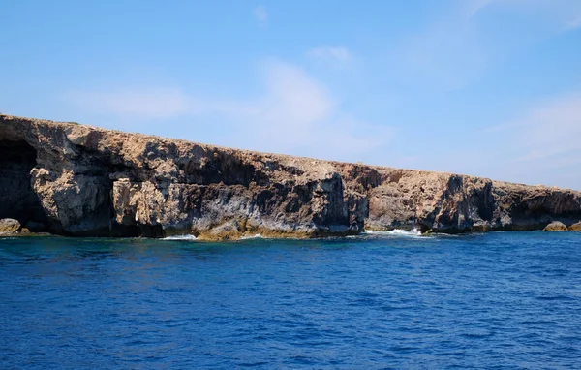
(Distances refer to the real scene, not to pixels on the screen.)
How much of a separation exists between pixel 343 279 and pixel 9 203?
36.7 meters

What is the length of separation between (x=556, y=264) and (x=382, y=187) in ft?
86.5

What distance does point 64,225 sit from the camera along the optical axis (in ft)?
146

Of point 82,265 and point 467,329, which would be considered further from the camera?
point 82,265

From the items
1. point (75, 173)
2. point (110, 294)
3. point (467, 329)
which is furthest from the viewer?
point (75, 173)

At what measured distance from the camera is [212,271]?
29016 millimetres

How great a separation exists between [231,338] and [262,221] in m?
32.6

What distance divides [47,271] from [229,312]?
42.1 ft

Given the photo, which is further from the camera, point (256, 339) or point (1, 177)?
point (1, 177)

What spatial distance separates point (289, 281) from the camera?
1054 inches

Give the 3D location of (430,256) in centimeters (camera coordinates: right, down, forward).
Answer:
(1115, 567, 3969)

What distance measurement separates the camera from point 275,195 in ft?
163

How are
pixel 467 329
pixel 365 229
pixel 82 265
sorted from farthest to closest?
pixel 365 229
pixel 82 265
pixel 467 329

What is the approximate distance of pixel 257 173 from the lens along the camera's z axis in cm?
4941

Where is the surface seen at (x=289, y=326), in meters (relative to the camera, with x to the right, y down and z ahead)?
(-0.05, 5.15, 18.08)

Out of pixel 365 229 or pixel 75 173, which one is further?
pixel 365 229

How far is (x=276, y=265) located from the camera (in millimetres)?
31656

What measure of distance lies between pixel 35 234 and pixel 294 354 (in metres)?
38.1

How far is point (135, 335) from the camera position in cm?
1655

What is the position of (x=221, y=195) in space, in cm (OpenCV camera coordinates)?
(-652, 96, 4691)

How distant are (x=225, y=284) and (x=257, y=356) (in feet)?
35.8

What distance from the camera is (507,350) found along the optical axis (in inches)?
627

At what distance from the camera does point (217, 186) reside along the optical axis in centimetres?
4697
